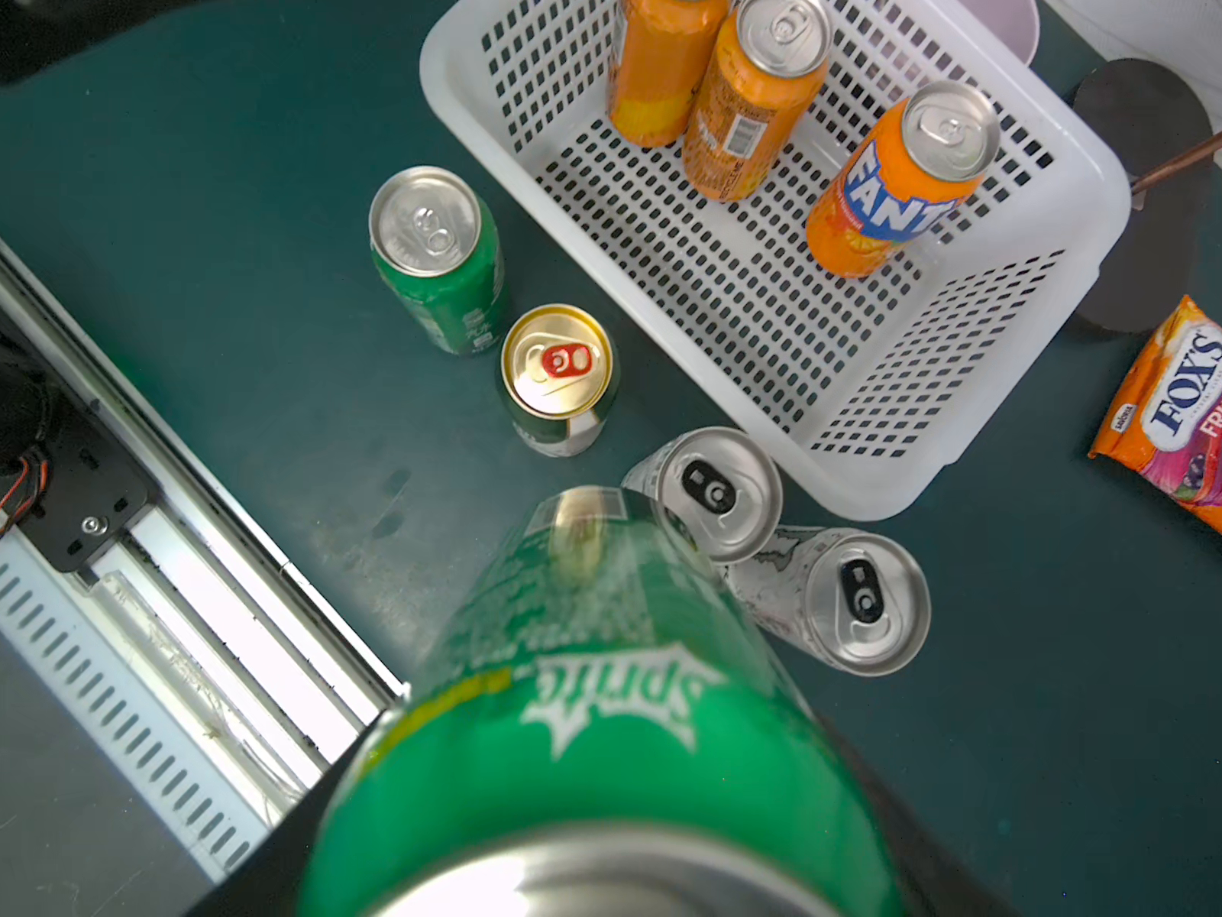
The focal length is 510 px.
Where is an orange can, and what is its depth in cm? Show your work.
Pixel: (920, 160)
Edges: (867, 137), (935, 221)
Span in the image = sqrt((935 - 867)^2 + (221 - 137)^2) = 108 px
Real span: about 5.9 cm
Depth = focal length * real span / span in the image = 510 * 5.9 / 108 = 27.9 cm
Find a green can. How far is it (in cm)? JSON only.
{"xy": [431, 227], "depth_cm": 25.9}
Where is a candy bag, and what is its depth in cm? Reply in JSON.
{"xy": [1195, 406], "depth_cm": 36.9}
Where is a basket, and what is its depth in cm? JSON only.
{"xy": [864, 374], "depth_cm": 37.8}
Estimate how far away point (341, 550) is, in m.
0.348
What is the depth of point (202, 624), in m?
0.337
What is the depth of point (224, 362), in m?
0.359
